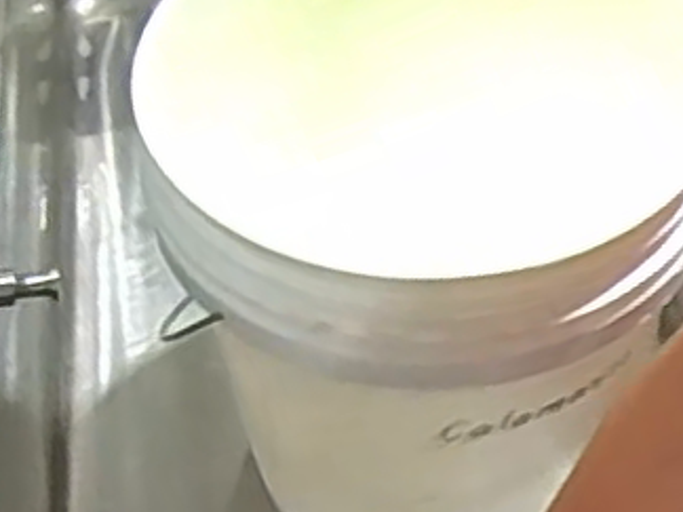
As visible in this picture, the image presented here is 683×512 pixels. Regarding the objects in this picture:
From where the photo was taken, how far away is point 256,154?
2.382ft

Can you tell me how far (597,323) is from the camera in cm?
54.7

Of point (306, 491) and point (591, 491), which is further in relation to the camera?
point (306, 491)

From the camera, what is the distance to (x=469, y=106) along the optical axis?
73.8 cm

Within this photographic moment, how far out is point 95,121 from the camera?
1120 mm

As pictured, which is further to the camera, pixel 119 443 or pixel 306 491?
pixel 119 443

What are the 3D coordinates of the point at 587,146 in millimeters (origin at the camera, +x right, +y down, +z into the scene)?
(152, -68, 741)

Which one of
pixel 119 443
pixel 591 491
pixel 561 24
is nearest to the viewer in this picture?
pixel 591 491

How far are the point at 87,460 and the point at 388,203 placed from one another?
0.274 metres

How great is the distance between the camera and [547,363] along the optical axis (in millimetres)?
555

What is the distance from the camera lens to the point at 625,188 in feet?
2.439

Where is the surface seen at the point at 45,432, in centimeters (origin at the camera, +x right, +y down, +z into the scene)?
(-20.8, 12.5, 88.8)

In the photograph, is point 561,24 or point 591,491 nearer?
point 591,491

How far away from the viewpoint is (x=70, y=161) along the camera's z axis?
1.064 meters

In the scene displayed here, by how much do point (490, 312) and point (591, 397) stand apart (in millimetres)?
132

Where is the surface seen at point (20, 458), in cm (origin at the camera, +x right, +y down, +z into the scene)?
(-22.0, 13.9, 86.7)

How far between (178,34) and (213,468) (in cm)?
30.8

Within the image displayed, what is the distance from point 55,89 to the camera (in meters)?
1.155

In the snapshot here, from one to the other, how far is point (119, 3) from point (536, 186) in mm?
617

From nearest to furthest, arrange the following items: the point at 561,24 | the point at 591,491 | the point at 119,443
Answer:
the point at 591,491 → the point at 561,24 → the point at 119,443

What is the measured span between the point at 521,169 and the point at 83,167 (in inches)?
17.96

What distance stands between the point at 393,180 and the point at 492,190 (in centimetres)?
6.2

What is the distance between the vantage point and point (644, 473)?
13.29 inches
